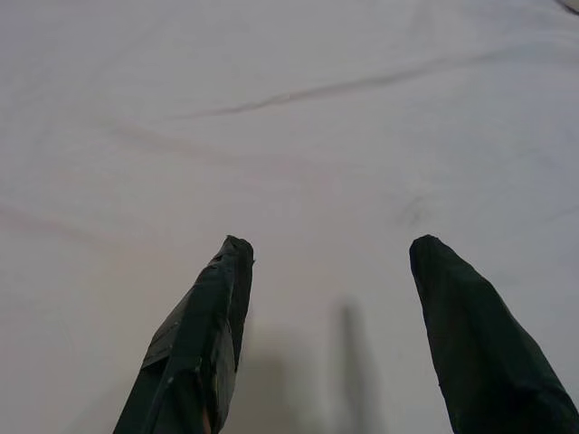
Operator: Between the spot at (204, 23) and the spot at (488, 168), how far is it (centimetres)?
Robot: roughly 27.6 cm
Operator: Between the spot at (203, 33) and the spot at (224, 99), how far is it (centimetres)?
Robot: roughly 9.7 cm
Operator: Between the spot at (526, 174) and the spot at (450, 165), how far is it (centimetres)?
Robot: roughly 4.3 cm
Operator: What distance separates the spot at (346, 70) from the camera (centimetres)?
Robot: roughly 28.1 cm
Operator: What is the distance between the camera and the spot at (203, 33) (centimetres)?
Robot: roughly 33.2 cm
Operator: Which of these is closer to the viewer: the spot at (526, 174) or the spot at (224, 99)?
Robot: the spot at (526, 174)
Operator: Which is the far one, the spot at (450, 165) or the spot at (204, 23)?
Robot: the spot at (204, 23)
